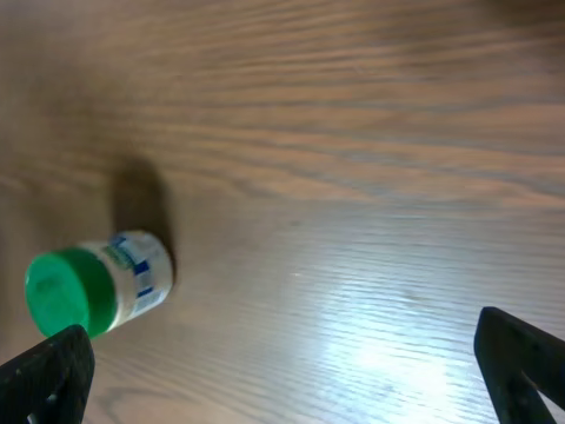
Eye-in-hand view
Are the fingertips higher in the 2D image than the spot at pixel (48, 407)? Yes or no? Yes.
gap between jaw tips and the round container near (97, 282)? 191 mm.
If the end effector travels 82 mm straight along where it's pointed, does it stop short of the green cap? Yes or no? Yes.
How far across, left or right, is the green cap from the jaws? 130 mm left.
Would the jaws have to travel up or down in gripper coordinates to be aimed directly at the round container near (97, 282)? Down.
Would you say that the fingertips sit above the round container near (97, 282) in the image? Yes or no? No.
